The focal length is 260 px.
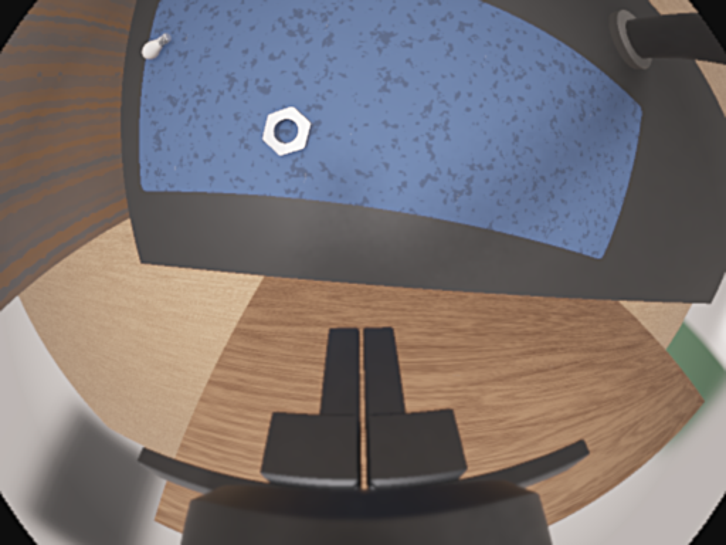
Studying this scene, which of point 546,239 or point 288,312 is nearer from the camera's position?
point 546,239

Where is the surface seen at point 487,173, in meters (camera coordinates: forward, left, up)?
(0.239, -0.128, 0.102)

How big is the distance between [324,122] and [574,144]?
0.286 m

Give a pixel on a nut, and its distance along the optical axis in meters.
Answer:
(274, 131), 0.205 meters

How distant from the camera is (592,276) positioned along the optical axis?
302 millimetres

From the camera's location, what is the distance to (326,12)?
159 millimetres

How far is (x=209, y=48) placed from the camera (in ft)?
0.544

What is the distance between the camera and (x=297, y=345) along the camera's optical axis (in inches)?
26.17

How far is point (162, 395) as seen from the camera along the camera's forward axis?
5.694ft

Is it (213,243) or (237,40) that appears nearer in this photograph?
(237,40)

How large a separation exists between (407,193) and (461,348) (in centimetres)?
59.9

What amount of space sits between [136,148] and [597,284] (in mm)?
685

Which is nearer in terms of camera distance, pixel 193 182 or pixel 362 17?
pixel 362 17

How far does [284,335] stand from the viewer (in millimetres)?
691

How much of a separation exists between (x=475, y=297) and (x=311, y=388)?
2.343ft

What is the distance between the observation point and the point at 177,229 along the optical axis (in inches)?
10.34

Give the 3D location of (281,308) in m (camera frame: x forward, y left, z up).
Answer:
(0.792, 0.255, -0.113)

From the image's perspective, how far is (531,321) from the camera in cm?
84.7
